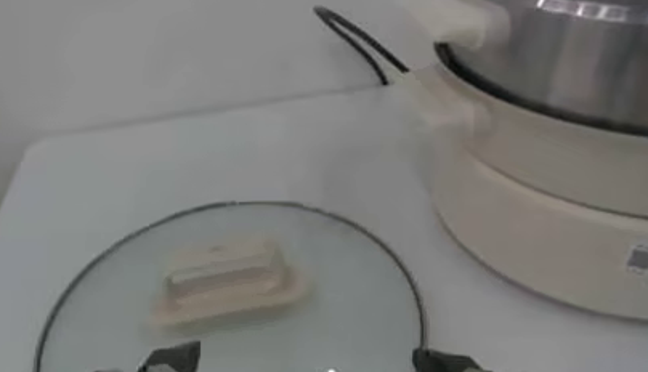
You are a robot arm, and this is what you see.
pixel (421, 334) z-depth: 373 mm
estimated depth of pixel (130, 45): 603 mm
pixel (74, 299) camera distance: 401 mm
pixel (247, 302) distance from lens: 359 mm
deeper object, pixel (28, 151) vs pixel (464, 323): pixel (28, 151)
